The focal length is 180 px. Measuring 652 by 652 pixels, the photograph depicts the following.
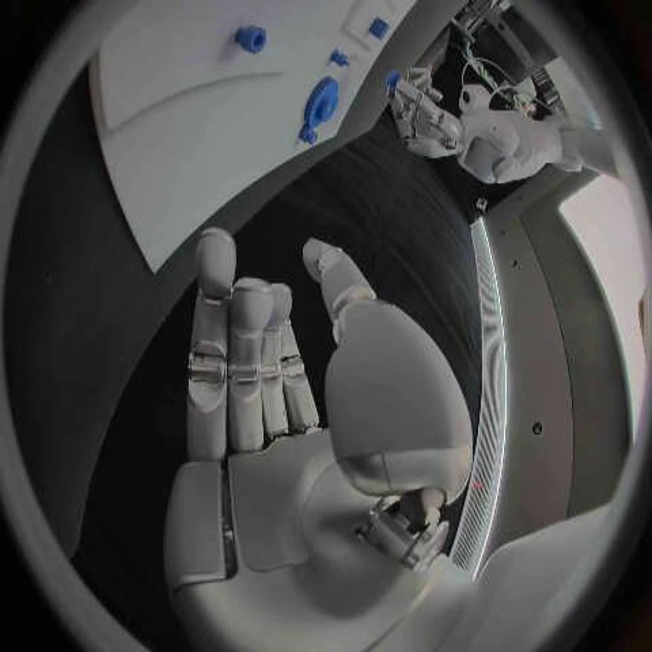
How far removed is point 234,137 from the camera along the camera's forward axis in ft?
0.401

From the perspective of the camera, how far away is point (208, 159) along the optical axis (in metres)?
0.115

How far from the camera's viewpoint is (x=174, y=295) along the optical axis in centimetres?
19.6

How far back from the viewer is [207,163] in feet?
0.384
